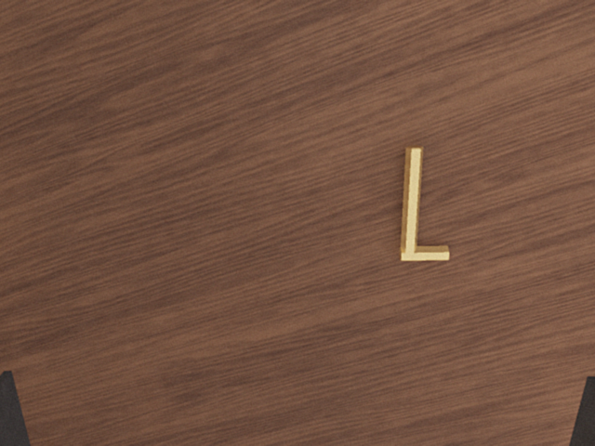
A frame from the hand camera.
Q1. Distance of point (547, 423) from the lens? Roughly is fine.
A1. roughly 34cm

Q2. If you stretched a string from point (167, 73) straight to the hex key at (413, 212), how long would it be? Roughly is fine.
A2. roughly 15cm

Q3. Need the camera-distance difference: point (121, 372) minus point (316, 5). Roughly is fine.
A3. roughly 9cm

Q4. I want to know how far point (547, 423) is from point (234, 30). Roughly is fine.
A4. roughly 33cm

